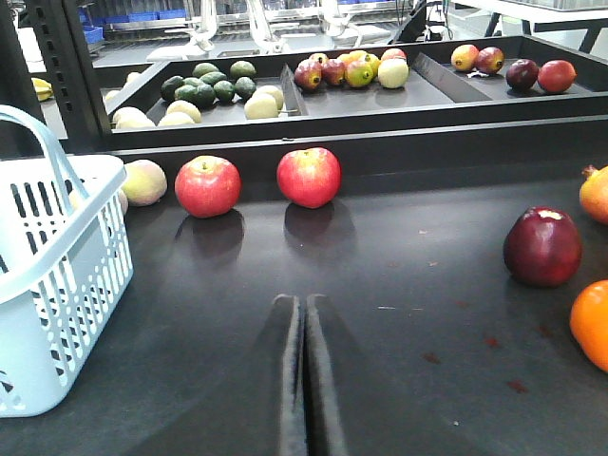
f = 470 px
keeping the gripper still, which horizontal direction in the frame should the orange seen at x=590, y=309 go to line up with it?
left
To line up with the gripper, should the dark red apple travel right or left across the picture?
left
